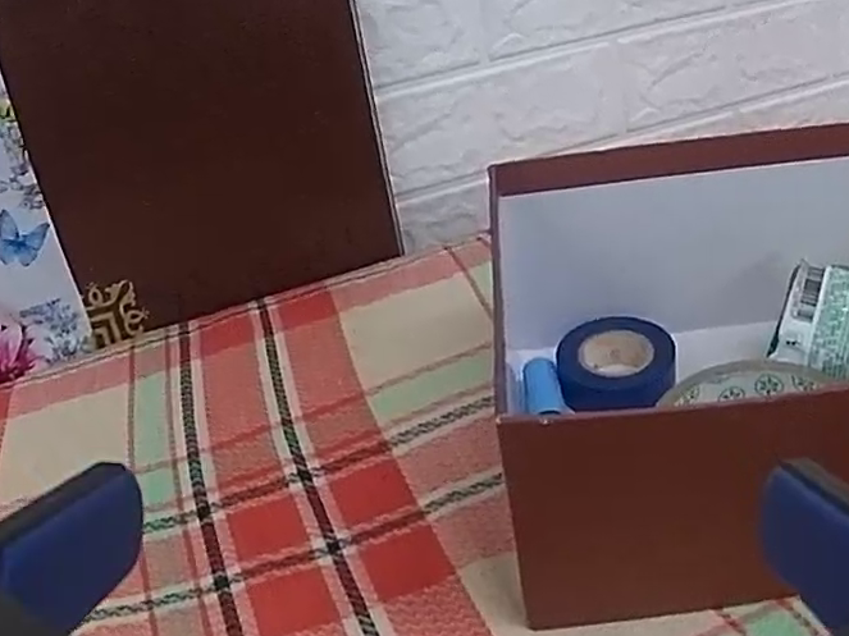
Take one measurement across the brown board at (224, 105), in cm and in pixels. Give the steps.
Real span: about 20.7 cm
Edge pixels: (31, 157), (365, 68)
Apparent span = sqrt((365 - 31)^2 + (157 - 68)^2) = 346 px
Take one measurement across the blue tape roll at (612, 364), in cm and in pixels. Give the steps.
Real span: about 5.5 cm
Edge pixels: (556, 365), (674, 360)
Apparent span = sqrt((674 - 556)^2 + (365 - 360)^2) = 118 px
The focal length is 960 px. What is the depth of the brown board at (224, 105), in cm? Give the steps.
Depth = focal length * real span / apparent span = 960 * 20.7 / 346 = 57.4 cm
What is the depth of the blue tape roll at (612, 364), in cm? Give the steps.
Depth = focal length * real span / apparent span = 960 * 5.5 / 118 = 44.7 cm
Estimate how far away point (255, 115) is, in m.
0.558
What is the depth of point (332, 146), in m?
0.579
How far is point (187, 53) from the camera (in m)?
0.533
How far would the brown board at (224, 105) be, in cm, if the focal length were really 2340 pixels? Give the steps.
Depth = focal length * real span / apparent span = 2340 * 20.7 / 346 = 140.0 cm
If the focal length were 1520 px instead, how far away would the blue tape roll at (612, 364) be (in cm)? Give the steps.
Depth = focal length * real span / apparent span = 1520 * 5.5 / 118 = 70.8 cm
